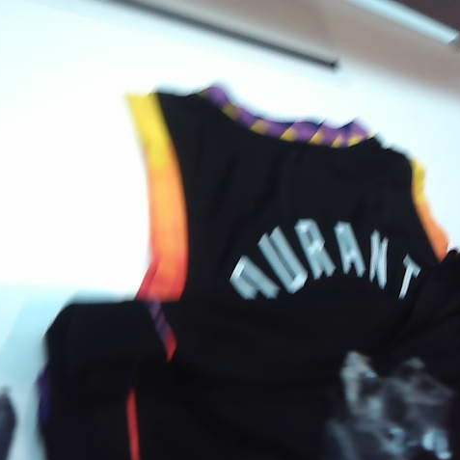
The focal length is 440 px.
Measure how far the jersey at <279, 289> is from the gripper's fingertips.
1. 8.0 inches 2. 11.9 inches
1

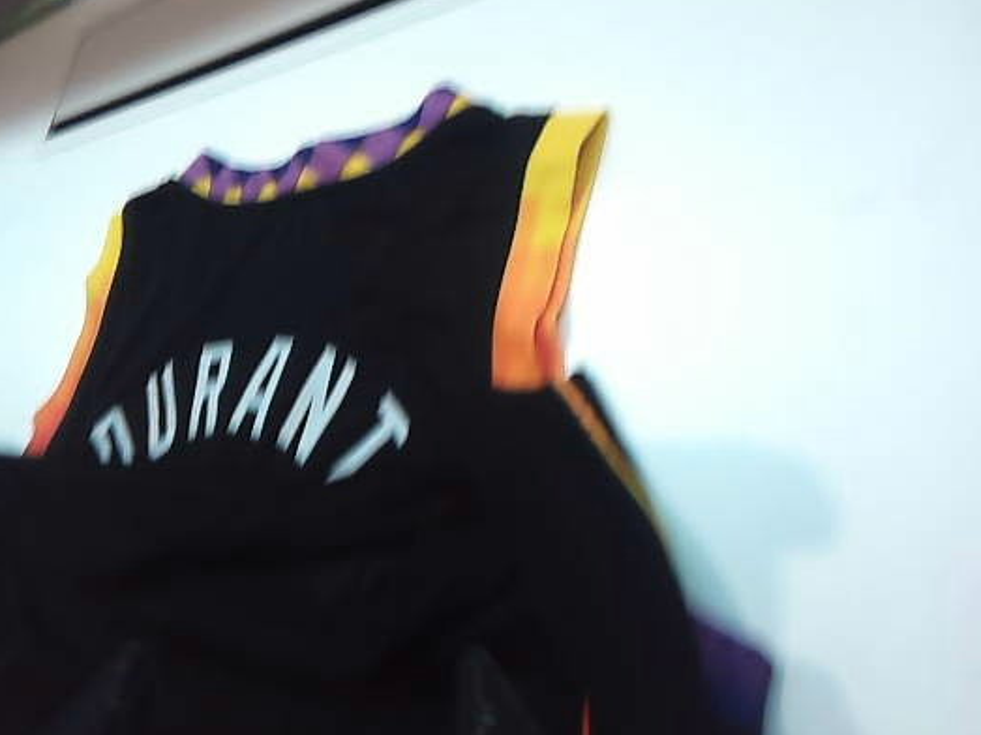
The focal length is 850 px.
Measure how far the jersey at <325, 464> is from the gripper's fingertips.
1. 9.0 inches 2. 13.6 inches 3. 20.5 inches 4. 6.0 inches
1

